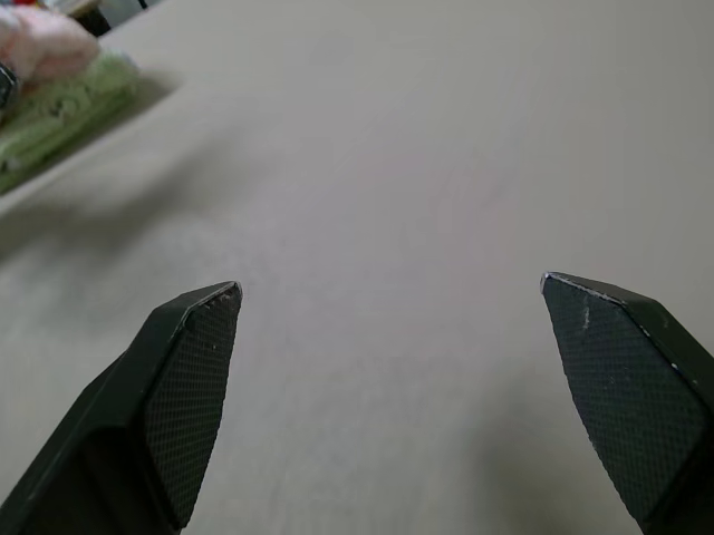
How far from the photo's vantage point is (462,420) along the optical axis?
0.454 feet

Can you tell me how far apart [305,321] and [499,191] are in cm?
11.0

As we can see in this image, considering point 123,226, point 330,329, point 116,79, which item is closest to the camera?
point 330,329

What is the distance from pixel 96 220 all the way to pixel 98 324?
108 mm

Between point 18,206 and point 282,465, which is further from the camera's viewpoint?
point 18,206

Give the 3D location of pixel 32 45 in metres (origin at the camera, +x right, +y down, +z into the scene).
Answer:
(-0.267, -0.179, 0.351)

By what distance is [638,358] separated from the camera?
6.9cm

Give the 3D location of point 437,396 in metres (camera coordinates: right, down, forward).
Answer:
(0.027, 0.045, 0.147)

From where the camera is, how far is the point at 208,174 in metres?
0.300

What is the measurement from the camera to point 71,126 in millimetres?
392

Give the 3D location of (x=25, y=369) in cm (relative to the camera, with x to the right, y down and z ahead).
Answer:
(-17.6, 5.6, 22.5)

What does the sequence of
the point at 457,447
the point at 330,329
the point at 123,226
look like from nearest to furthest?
the point at 457,447, the point at 330,329, the point at 123,226

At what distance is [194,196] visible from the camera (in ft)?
0.940

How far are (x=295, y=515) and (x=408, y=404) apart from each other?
51 mm

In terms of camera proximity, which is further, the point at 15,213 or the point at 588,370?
the point at 15,213

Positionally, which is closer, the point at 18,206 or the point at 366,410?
the point at 366,410

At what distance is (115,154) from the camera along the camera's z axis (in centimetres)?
37.4

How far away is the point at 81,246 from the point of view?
0.942 ft

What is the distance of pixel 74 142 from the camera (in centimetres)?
41.0

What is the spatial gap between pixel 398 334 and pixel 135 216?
21.4cm

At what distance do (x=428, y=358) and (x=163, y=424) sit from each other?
0.361ft

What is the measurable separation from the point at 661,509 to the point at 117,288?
25.8 centimetres

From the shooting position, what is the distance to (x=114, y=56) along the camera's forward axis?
1.319 feet
